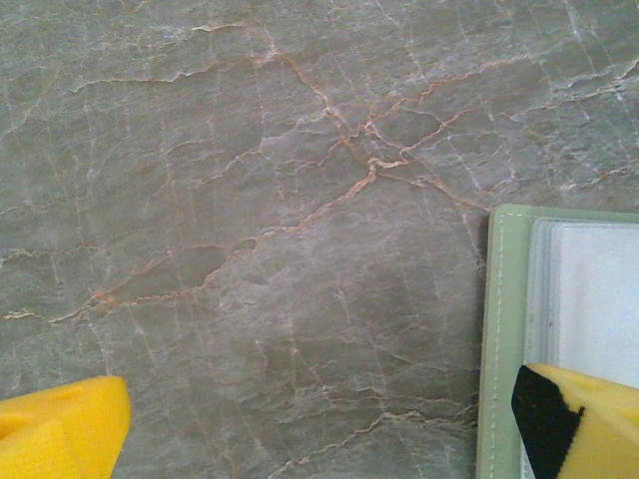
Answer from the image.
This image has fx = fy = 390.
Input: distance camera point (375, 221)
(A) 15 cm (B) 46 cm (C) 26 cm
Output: A
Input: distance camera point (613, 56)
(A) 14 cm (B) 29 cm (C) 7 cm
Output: A
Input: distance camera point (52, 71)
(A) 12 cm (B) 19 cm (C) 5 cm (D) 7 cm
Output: B
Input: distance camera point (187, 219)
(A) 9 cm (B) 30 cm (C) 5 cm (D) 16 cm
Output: D
